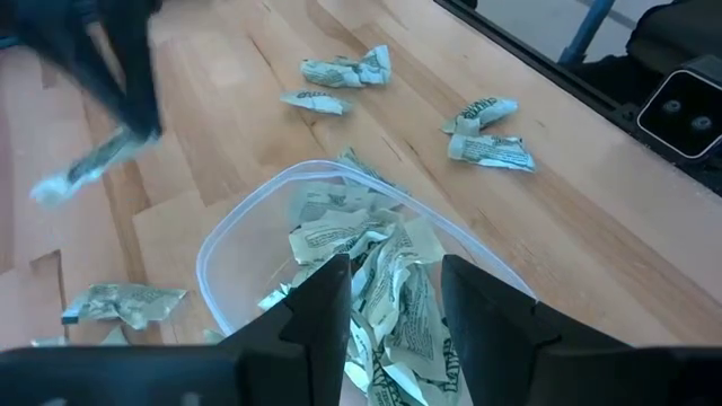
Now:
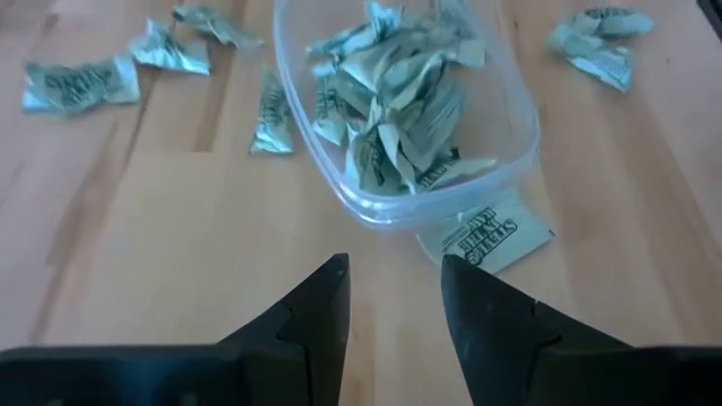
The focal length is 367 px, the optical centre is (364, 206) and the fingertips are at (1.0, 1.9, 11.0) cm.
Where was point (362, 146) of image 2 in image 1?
[375, 389]
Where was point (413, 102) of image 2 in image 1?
[399, 316]
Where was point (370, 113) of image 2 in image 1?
[362, 352]
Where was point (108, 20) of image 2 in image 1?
out of view
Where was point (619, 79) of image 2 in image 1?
[525, 164]
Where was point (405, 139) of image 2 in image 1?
[413, 359]
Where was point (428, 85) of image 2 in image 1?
[403, 290]
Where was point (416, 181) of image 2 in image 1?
[446, 395]
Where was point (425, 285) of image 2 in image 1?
out of view
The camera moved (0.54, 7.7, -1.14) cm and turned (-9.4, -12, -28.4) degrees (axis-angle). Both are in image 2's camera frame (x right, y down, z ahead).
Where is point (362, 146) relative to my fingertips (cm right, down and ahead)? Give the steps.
Same point in image 1: (375, 389)
Lens distortion: small
Without the rotation = (375, 389) rotated by (9.4, 12, 28.4) degrees = (377, 324)
Disparity in y = 324 - 146 = 178 px
Pixels from centre = 324 - 206 = 118 px
Depth = (focal length * move down - pixels from centre * move ahead) / disparity = (367 * 7.7 - 118 * (-1.14)) / 178 = (2825.9 - (-134.52)) / 178 = 2960.42 / 178 = 16.6 cm
Right of the camera = (x - centre x) * depth / focal length = (362 - 364) * 16.6 / 367 = -0.1 cm
Down from the camera = (y - centre y) * depth / focal length = (146 - 206) * 16.6 / 367 = -2.7 cm
Offset = (right, down, depth) - fingertips = (-0.1, -2.7, 16.6) - (1.0, 1.9, 11.0) = (-1.1, -4.6, 5.6) cm
Between the fingers? no
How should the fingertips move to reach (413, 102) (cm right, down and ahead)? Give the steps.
Same point in image 1: (399, 316)
Lens distortion: small
Without the rotation = (399, 316) rotated by (9.4, 12, 28.4) degrees = (431, 279)
Disparity in y = 279 - 102 = 177 px
Pixels from centre = 279 - 206 = 73 px
Depth = (focal length * move down - pixels from centre * move ahead) / disparity = (367 * 7.7 - 73 * (-1.14)) / 177 = (2825.9 - (-83.22)) / 177 = 2909.12 / 177 = 16.4 cm
Right of the camera = (x - centre x) * depth / focal length = (413 - 364) * 16.4 / 367 = 2.2 cm
Down from the camera = (y - centre y) * depth / focal length = (102 - 206) * 16.4 / 367 = -4.6 cm
Offset = (right, down, depth) - fingertips = (2.2, -4.6, 16.4) - (1.0, 1.9, 11.0) = (1.2, -6.5, 5.4) cm
Between the fingers? no
